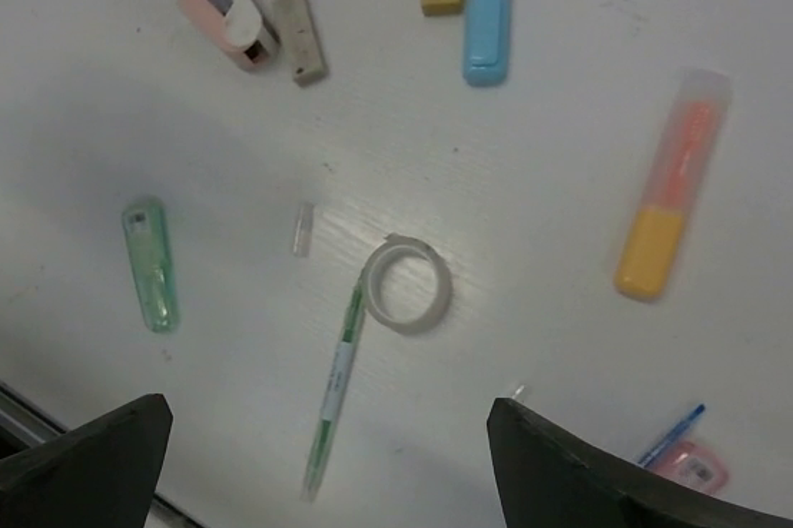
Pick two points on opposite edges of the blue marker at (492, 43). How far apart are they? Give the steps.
Physical span ≈ 2.5 cm
Edge pixels: (465, 42), (509, 44)
Apparent span = sqrt((509 - 465)^2 + (44 - 42)^2) = 44 px
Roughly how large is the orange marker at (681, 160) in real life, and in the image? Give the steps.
Physical span ≈ 12.5 cm
Edge pixels: (634, 297), (712, 72)
Apparent span = sqrt((712 - 634)^2 + (297 - 72)^2) = 238 px
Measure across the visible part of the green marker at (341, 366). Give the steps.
Physical span ≈ 13.2 cm
Edge pixels: (307, 499), (361, 290)
Apparent span = sqrt((361 - 307)^2 + (499 - 290)^2) = 216 px
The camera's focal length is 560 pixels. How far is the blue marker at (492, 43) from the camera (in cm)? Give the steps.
Depth = focal length * physical span / apparent span = 560 * 2.5 / 44 = 31.8 cm
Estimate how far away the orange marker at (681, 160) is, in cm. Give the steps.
Depth = focal length * physical span / apparent span = 560 * 12.5 / 238 = 29.4 cm
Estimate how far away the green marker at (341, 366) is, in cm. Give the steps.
Depth = focal length * physical span / apparent span = 560 * 13.2 / 216 = 34.2 cm
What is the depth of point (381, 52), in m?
0.335
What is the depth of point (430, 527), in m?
0.327
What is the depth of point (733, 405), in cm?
28.8
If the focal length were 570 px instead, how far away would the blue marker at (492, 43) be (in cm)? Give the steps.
Depth = focal length * physical span / apparent span = 570 * 2.5 / 44 = 32.4 cm
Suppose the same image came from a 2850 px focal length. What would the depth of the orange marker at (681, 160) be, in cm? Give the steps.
Depth = focal length * physical span / apparent span = 2850 * 12.5 / 238 = 149.7 cm
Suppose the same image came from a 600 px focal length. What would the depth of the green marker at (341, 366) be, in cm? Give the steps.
Depth = focal length * physical span / apparent span = 600 * 13.2 / 216 = 36.7 cm
